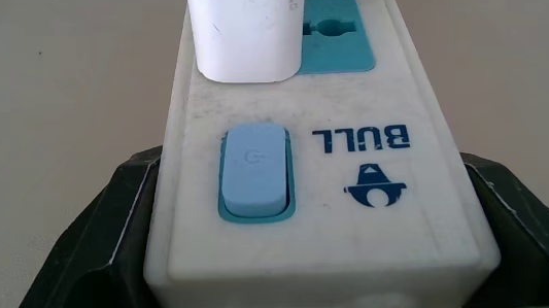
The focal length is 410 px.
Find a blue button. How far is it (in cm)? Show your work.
Location: (253, 172)
Opposite edges: (254, 123), (254, 218)
Span in pixels = 218 − 123 = 95 px
Actual span ≈ 1.7 cm
Distance = focal length × actual span / span in pixels = 410 × 1.7 / 95 = 7.3 cm
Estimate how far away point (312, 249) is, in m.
0.063
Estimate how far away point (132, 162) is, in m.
0.080
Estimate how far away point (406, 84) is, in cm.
8.4
